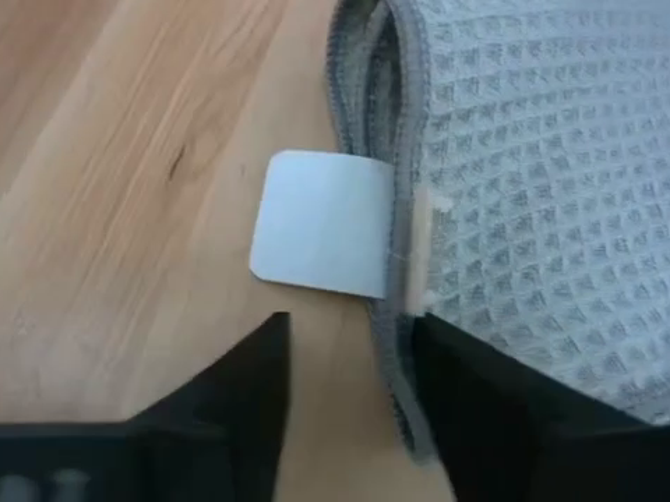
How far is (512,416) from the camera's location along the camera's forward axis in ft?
0.213

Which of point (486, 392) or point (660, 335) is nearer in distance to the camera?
point (486, 392)

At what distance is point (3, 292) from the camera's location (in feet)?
0.297

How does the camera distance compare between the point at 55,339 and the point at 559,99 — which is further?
the point at 559,99

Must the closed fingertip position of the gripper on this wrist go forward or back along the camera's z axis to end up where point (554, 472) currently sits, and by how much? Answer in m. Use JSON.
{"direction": "back", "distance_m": 0.054}

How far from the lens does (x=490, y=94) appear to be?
124mm

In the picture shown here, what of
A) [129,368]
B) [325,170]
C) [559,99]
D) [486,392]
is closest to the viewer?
[486,392]

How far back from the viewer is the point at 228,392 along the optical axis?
2.59 inches

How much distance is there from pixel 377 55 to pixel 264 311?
74mm

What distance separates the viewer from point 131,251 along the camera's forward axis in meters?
0.100

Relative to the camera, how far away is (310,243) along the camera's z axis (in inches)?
4.34

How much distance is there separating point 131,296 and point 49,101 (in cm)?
5.2

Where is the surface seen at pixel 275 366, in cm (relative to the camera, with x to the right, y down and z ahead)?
(-1.1, 2.1, 8.2)

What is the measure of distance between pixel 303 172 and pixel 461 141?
42 millimetres

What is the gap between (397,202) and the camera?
0.112 metres

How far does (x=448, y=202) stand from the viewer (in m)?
0.117

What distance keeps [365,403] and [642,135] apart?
0.412 ft

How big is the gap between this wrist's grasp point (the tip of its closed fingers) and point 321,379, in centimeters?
1.3

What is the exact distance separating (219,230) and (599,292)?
0.105 metres

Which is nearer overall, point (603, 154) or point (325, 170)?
point (325, 170)

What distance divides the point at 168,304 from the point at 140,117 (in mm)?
47

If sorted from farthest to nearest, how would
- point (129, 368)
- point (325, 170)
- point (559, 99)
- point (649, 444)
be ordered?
point (559, 99), point (325, 170), point (129, 368), point (649, 444)

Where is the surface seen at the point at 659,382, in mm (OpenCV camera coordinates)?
(88, 36, 126)

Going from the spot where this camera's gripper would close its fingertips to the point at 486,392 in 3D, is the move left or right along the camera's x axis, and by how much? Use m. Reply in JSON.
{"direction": "right", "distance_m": 0.020}

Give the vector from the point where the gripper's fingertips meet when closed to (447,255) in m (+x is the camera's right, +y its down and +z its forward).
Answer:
(0.025, -0.019, 0.007)

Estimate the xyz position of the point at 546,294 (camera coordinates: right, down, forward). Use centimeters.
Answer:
(5.7, 1.2, 12.4)

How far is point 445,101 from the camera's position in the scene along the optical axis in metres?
0.115
